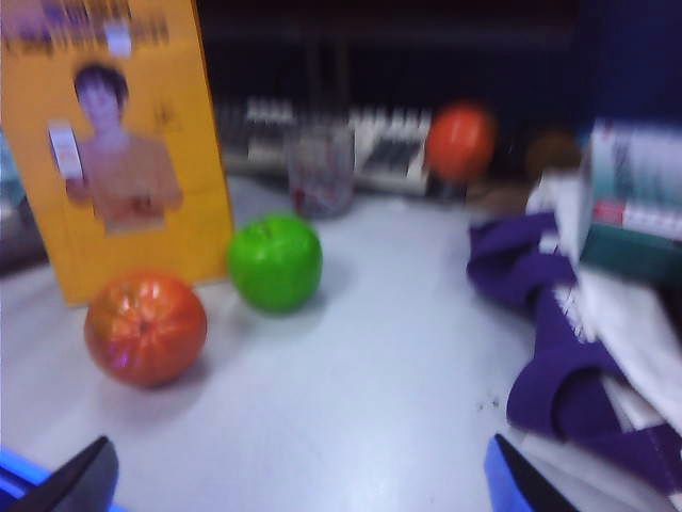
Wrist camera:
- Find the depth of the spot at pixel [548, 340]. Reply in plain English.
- That's 313 mm.
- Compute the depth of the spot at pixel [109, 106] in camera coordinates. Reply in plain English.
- Its depth is about 364 mm.
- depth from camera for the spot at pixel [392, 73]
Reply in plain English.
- Estimated at 680 mm.
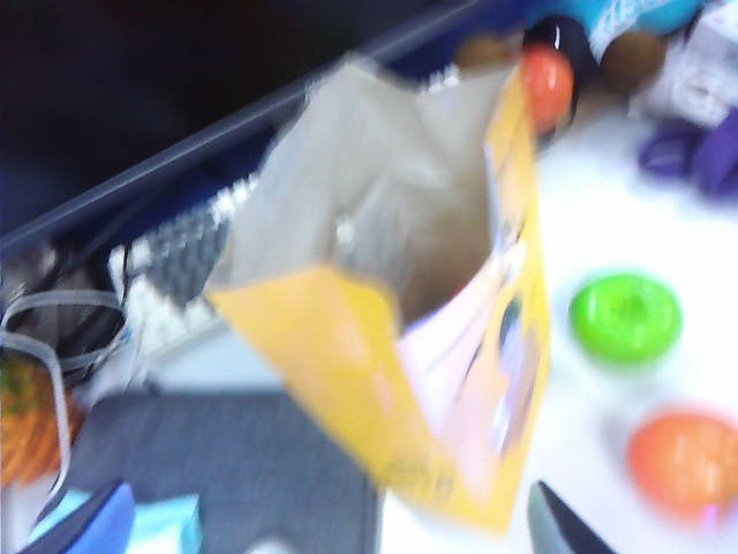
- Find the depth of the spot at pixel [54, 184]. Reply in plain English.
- That's 385 mm.
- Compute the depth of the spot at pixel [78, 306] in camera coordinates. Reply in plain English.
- Its depth is about 519 mm.
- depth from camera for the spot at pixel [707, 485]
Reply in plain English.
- Estimated at 304 mm.
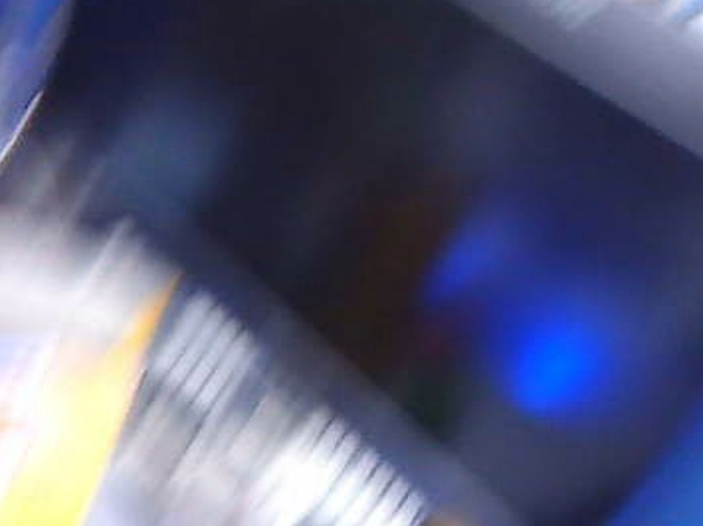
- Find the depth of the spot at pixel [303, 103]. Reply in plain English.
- That's 693 mm.
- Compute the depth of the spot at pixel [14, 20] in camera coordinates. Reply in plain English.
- Its depth is about 1049 mm.
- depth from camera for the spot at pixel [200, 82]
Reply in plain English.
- Estimated at 741 mm.
